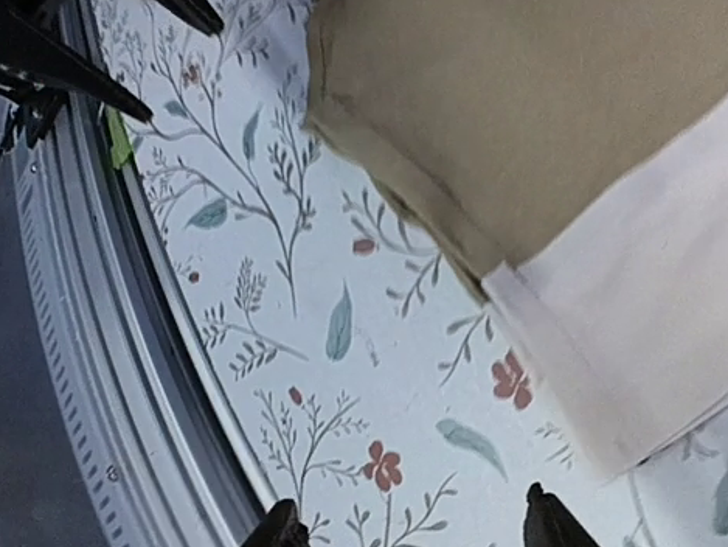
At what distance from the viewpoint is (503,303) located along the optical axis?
0.173 m

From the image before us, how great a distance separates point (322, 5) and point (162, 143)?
128 mm

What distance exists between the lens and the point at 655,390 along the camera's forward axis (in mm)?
144

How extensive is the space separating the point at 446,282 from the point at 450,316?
12mm

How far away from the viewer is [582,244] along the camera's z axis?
16.0 centimetres

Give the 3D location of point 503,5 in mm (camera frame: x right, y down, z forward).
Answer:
(53, -104, 183)

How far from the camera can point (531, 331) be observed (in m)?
0.169

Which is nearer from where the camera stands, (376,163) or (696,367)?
(696,367)

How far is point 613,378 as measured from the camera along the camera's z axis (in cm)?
15.2

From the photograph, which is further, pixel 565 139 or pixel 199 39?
pixel 199 39

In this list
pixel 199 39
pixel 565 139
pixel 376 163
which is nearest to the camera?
pixel 565 139

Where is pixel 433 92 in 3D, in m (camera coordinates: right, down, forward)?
(0.026, -0.069, 0.192)

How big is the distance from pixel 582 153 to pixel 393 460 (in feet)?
0.427

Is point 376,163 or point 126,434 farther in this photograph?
point 126,434

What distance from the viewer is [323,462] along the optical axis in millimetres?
210

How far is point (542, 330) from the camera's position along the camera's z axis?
167 mm

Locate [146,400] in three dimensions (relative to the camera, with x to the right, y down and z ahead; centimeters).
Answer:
(-12.4, 7.2, 28.0)

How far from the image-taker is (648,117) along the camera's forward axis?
14.9 cm

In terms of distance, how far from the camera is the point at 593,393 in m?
0.155

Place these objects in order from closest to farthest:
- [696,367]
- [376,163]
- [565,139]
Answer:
[696,367] → [565,139] → [376,163]

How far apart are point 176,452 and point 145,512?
53mm

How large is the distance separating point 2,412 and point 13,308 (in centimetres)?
10.6

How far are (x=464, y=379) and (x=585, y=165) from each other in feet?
0.274
